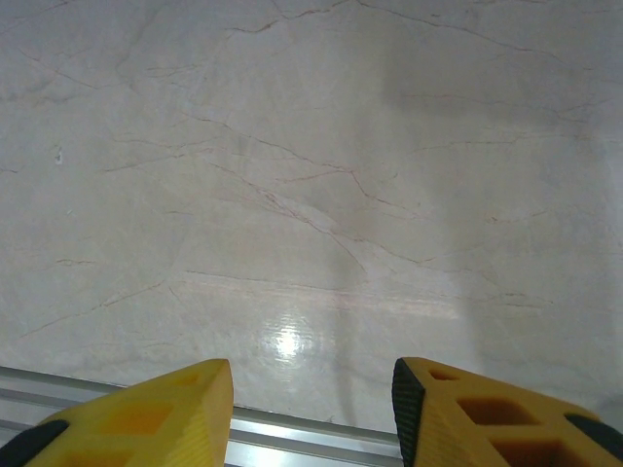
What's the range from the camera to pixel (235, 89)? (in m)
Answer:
0.213 m.
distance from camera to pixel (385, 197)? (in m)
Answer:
0.208 m.
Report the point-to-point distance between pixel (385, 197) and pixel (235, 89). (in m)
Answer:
0.103 m.
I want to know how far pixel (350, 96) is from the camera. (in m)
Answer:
0.201 m.
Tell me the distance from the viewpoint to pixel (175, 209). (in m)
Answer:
0.237 m.
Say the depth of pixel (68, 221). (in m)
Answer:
0.256 m.
